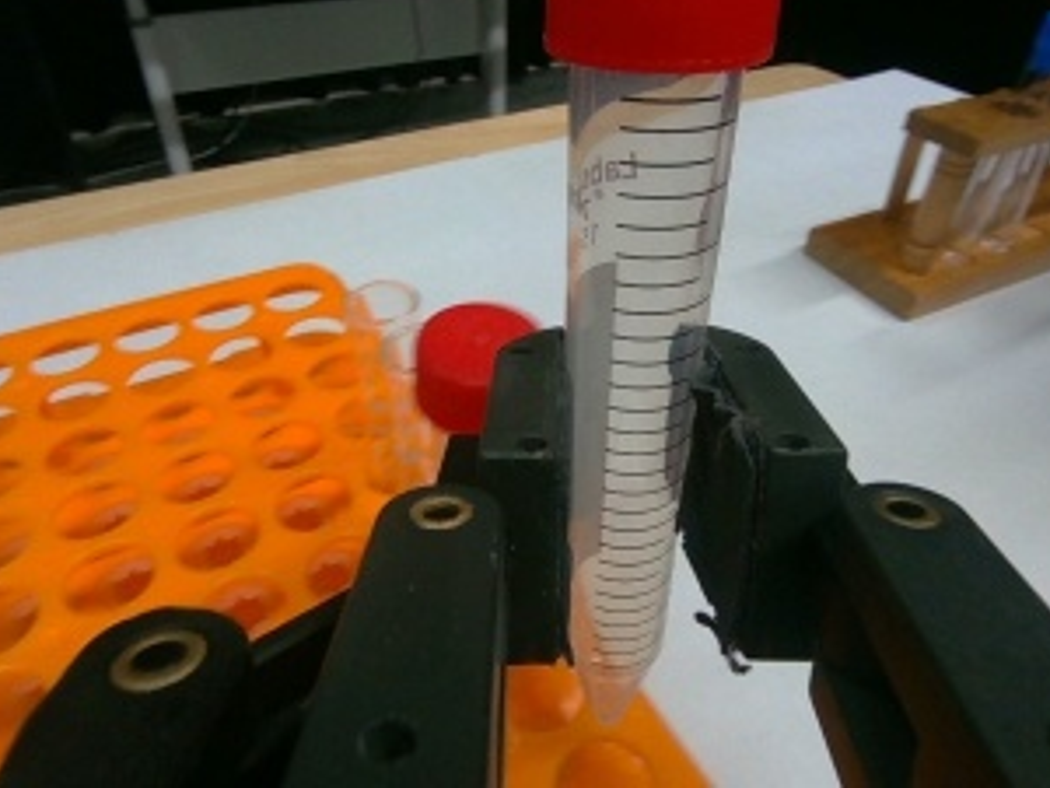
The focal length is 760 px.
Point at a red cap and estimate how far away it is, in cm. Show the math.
Location: (656, 8)
Endpoints: (547, 10), (778, 10)
Size in pixels = 778 − 547 = 231 px
Real size ≈ 2.0 cm
Distance = focal length × real size / size in pixels = 760 × 2.0 / 231 = 6.6 cm
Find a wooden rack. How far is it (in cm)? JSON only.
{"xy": [904, 253], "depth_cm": 34.5}
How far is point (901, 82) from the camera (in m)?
0.619
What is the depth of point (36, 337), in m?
0.226
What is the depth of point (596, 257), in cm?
7.4
